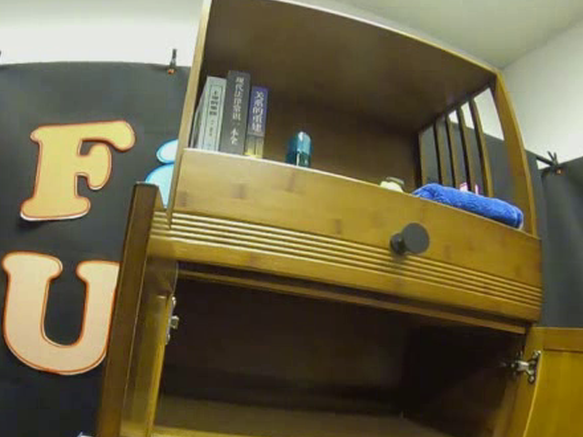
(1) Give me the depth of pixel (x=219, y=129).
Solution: 73 cm
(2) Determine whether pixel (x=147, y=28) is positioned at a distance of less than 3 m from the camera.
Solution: Yes
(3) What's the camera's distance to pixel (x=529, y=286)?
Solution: 60 cm
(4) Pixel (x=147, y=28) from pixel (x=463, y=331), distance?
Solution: 130 cm
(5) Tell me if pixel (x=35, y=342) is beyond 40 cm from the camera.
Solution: Yes
